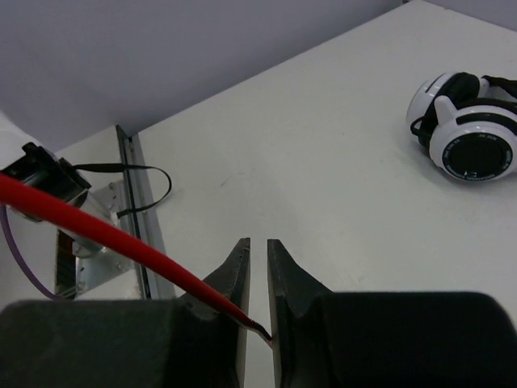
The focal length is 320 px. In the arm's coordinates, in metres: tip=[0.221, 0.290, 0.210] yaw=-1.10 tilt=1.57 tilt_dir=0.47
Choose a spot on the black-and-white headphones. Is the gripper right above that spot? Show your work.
Black-and-white headphones: pixel (467, 129)
Spot straight below the gripper: (319, 366)
Offset right in the picture ~ 0.195 m
Offset up in the picture ~ 0.195 m
Picture right, in the arm's axes = (cos(yaw), sin(yaw)) = (cos(-1.10), sin(-1.10)) = (0.454, -0.891)
Picture up, in the arm's axes = (-sin(yaw), cos(yaw)) = (0.891, 0.454)
Move = offset right * picture right + offset up * picture up = 0.195 * (0.454, -0.891) + 0.195 * (0.891, 0.454) = (0.262, -0.085) m
New position = tip + move = (0.221, 0.290) + (0.262, -0.085) = (0.483, 0.205) m
Length of the move = sqrt(0.262**2 + (-0.085)**2) = 0.275 m
Lined up (within 0.02 m)? 0.275 >= 0.02, so no
